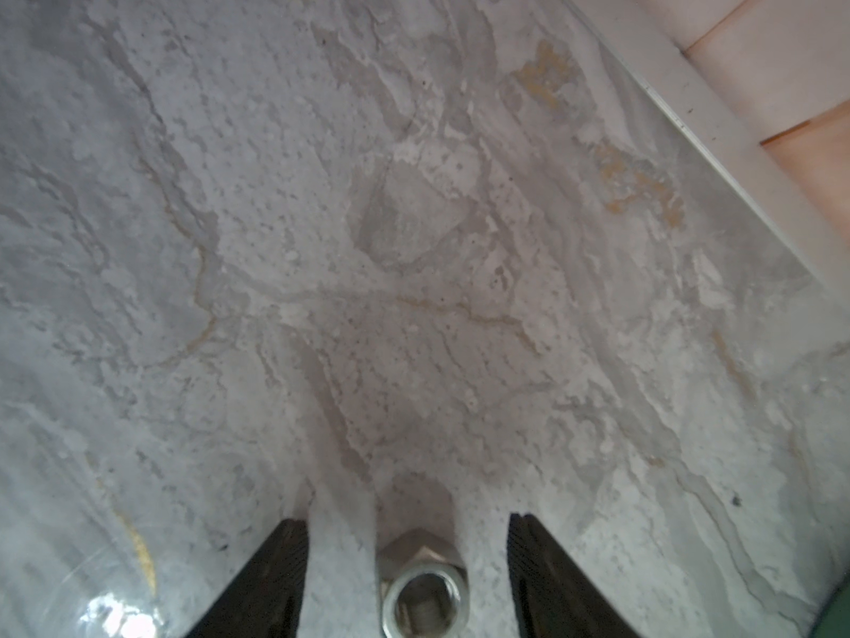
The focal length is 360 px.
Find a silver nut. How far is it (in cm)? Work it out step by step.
Pixel: (422, 572)
Edges: (379, 587), (467, 580)
Apparent size = sqrt((467 - 379)**2 + (587 - 580)**2) = 88 px
Actual size ~ 2.3 cm
Distance from the camera = focal length * actual size / apparent size = 360 * 2.3 / 88 = 9.4 cm
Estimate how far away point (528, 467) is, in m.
0.110
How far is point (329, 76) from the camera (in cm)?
10.1
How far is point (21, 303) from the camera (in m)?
0.088
